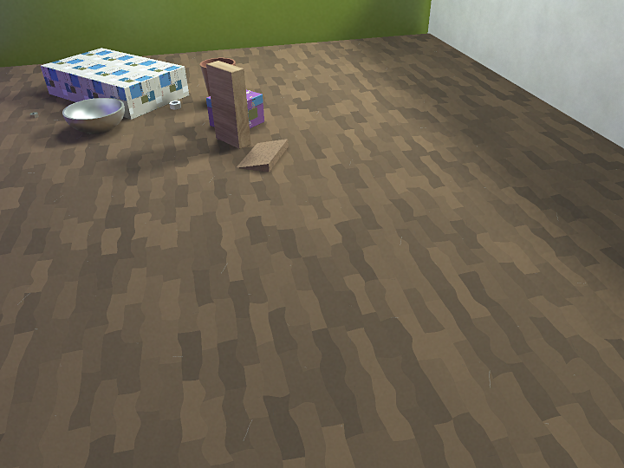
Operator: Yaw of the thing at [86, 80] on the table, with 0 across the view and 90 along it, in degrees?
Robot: 34
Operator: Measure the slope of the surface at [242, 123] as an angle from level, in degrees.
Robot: 90
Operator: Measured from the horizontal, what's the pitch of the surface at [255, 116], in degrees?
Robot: 90
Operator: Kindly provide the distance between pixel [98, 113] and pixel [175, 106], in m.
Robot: 0.136
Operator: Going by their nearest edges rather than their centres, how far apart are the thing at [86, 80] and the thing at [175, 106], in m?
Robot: 0.015
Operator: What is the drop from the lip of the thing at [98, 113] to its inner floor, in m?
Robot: 0.035
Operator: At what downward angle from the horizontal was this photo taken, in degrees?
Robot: 35
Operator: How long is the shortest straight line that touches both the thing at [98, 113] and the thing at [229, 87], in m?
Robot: 0.168
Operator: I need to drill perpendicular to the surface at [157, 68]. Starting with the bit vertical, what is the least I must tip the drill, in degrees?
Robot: 0
